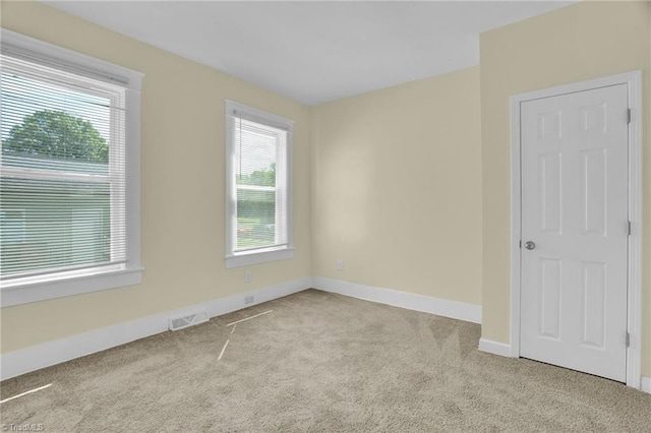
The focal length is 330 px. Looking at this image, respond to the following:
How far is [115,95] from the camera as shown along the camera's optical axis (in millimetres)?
2867

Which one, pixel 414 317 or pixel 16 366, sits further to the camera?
pixel 414 317

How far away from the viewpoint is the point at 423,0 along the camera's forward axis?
7.89ft

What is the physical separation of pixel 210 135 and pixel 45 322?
85.7 inches

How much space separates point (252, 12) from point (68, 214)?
214 cm

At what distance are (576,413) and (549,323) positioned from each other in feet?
2.39

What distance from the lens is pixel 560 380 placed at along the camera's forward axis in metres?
2.30

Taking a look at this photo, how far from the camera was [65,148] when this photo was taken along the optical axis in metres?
2.58

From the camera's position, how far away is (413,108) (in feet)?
12.8

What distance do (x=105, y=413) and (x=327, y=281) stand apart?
10.2 ft

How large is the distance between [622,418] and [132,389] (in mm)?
2983

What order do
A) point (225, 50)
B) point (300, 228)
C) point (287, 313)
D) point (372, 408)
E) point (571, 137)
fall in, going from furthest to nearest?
point (300, 228), point (287, 313), point (225, 50), point (571, 137), point (372, 408)

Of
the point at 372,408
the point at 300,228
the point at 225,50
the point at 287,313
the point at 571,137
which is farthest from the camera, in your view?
the point at 300,228

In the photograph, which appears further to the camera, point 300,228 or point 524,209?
point 300,228

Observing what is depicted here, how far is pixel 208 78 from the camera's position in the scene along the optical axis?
140 inches

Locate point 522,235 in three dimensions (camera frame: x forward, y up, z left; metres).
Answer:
(2.67, -0.15, -1.59)

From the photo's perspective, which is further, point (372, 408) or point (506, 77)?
point (506, 77)

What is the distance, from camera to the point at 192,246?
344 centimetres

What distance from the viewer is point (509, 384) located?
2256mm

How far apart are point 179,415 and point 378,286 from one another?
9.15 ft

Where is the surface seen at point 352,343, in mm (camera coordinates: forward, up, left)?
(2975, -1138, -242)

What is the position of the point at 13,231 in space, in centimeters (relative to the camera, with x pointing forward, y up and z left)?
(234, -10, 221)

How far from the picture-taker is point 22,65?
7.74 feet
